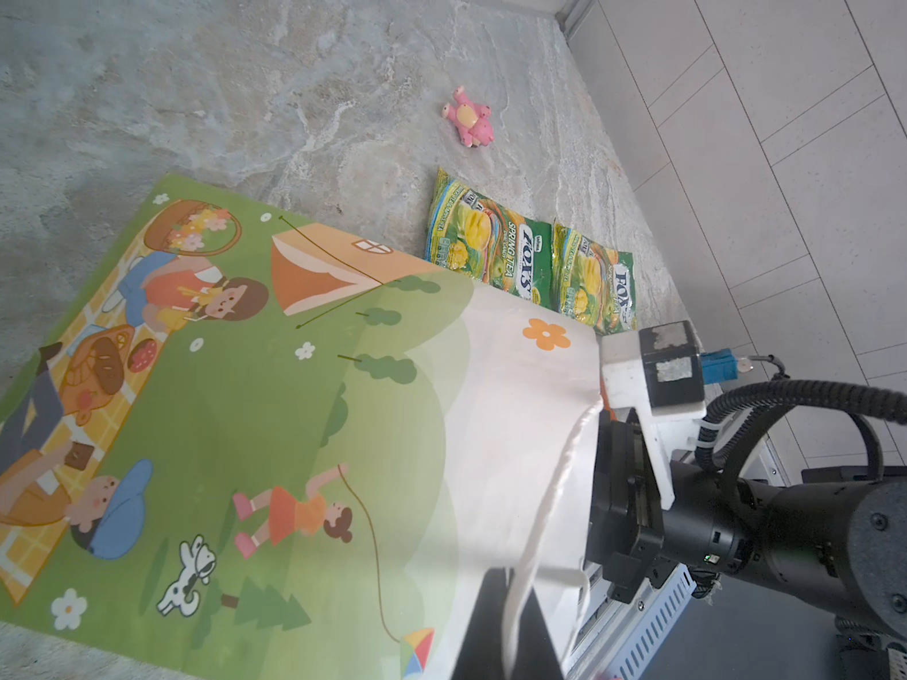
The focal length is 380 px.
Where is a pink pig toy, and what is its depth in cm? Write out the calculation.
Pixel: (467, 116)
Opposite edges: (449, 103), (493, 139)
Span in the image = √((493 - 449)² + (139 - 103)²) = 57 px
True span ≈ 6.8 cm
Distance from the camera = focal length · true span / span in the image = 380 · 6.8 / 57 = 45.3 cm
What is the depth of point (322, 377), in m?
0.180
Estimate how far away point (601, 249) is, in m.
0.542
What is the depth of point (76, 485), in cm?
18.8
